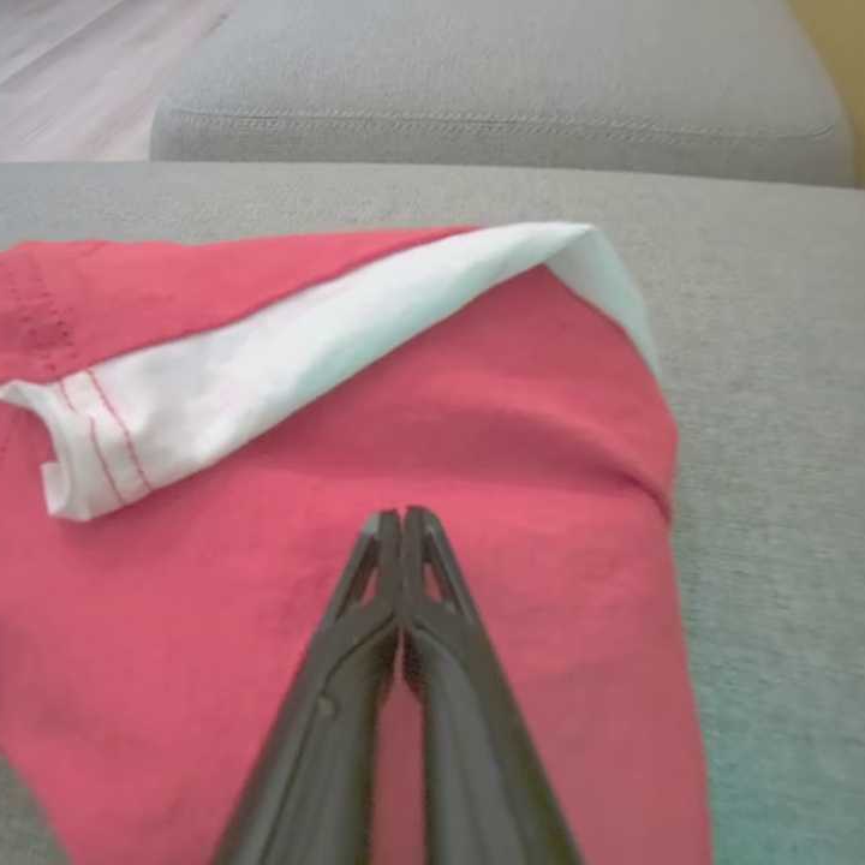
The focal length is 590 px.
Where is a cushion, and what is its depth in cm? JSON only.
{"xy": [625, 85], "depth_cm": 40.2}
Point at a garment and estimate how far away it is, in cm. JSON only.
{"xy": [186, 400], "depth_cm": 11.2}
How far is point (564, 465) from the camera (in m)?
0.128
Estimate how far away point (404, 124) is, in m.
0.424
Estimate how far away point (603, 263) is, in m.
0.132
